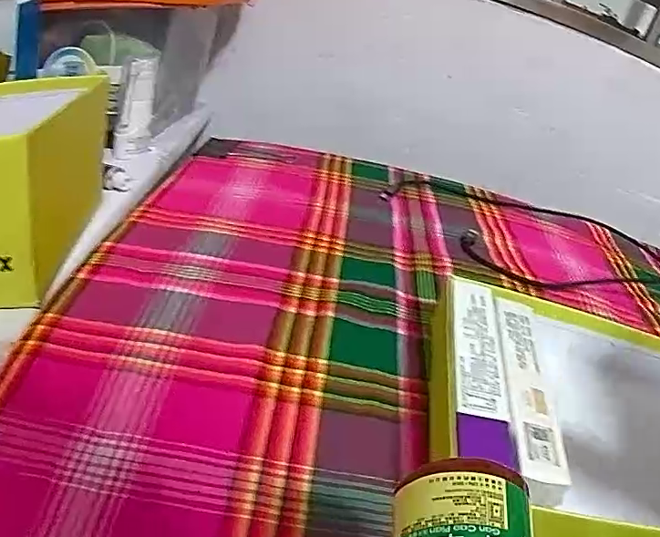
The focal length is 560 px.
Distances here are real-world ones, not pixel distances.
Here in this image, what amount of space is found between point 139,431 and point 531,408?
0.537 ft

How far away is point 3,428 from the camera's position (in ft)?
0.680

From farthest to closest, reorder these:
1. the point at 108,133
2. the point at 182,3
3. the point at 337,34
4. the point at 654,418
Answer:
the point at 337,34
the point at 108,133
the point at 182,3
the point at 654,418

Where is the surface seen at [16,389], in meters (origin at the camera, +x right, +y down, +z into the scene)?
(-0.147, 0.042, 0.227)

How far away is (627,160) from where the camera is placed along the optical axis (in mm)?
695

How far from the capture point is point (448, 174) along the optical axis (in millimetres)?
726

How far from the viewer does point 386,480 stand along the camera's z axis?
0.214m

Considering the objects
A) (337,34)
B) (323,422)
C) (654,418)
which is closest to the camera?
(323,422)

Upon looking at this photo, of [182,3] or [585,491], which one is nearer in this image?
[585,491]

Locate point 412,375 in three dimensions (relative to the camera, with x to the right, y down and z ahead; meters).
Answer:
(0.041, 0.054, 0.275)

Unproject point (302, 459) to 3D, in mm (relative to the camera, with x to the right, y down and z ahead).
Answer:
(-13, 76, 217)

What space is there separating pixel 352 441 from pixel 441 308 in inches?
3.58

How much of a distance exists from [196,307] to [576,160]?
593 mm

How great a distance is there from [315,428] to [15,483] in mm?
132

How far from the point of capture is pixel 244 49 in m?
0.662

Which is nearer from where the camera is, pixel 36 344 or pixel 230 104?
pixel 36 344

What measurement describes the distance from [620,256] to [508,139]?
0.858 feet

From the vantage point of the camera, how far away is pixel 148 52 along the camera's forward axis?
47.9 cm

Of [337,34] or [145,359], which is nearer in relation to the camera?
[145,359]

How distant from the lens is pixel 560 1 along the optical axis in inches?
24.35

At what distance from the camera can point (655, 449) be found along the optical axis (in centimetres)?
24.9

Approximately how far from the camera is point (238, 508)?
0.193m

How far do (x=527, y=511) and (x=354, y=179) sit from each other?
1.398ft
